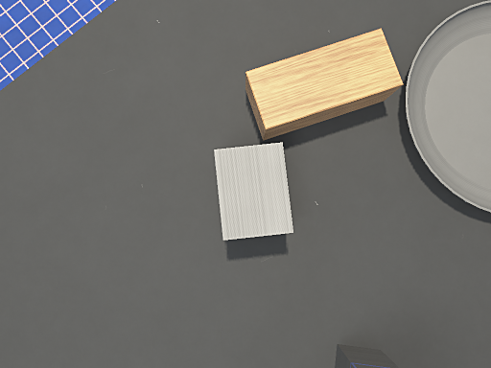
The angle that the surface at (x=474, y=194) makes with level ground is 26°.
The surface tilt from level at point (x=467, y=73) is 0°.
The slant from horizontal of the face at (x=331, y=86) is 0°.
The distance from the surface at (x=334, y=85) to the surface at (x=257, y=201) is 0.11 m.
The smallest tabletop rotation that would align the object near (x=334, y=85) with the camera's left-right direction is 18°.
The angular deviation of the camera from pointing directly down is 6°.
